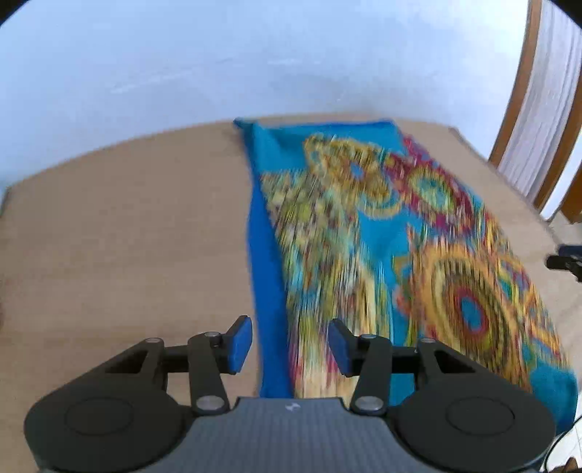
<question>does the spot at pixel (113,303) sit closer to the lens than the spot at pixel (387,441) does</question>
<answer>No.</answer>
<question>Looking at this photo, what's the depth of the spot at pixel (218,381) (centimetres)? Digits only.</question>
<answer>6.9</answer>
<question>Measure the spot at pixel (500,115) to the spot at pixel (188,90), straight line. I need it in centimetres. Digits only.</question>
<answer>117.2</answer>
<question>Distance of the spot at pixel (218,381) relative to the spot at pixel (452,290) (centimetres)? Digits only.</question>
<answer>35.0</answer>
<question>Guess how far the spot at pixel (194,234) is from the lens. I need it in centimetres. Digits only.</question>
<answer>37.9</answer>
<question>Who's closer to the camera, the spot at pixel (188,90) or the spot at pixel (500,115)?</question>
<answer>spot at pixel (188,90)</answer>
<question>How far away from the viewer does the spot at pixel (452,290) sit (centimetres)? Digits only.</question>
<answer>32.2</answer>
